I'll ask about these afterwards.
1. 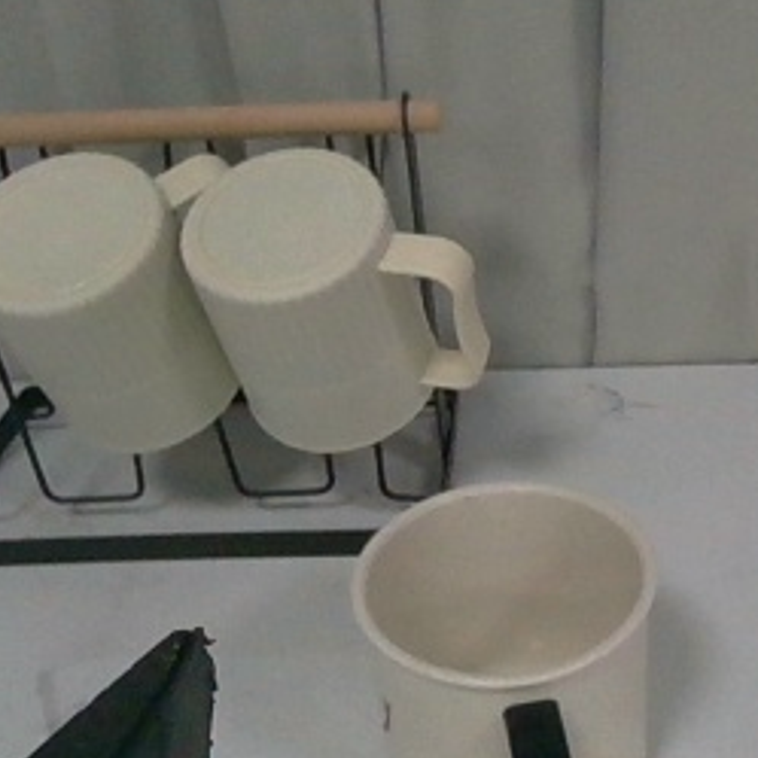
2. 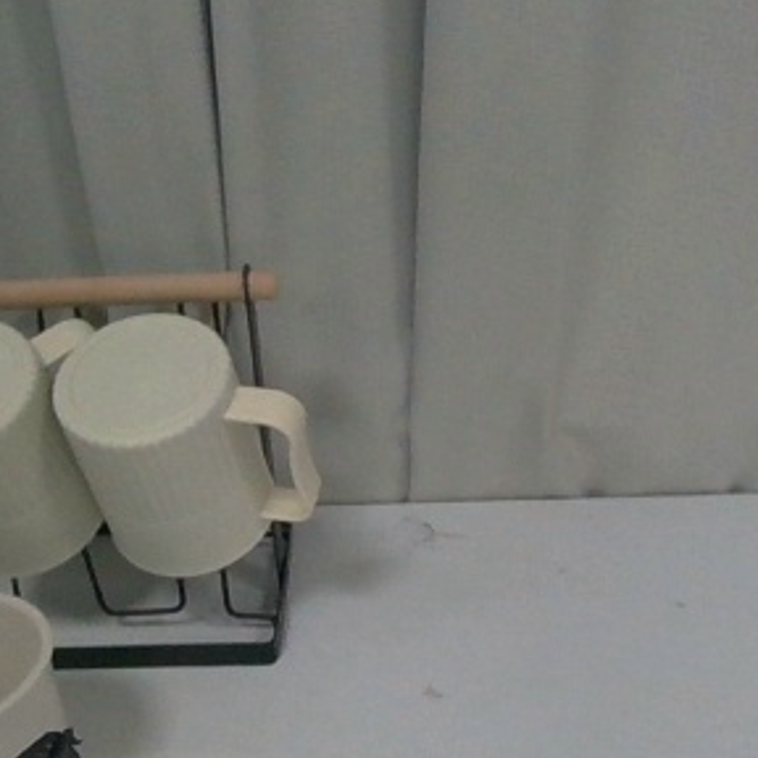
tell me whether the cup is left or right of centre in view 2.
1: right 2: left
2
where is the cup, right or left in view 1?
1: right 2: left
1
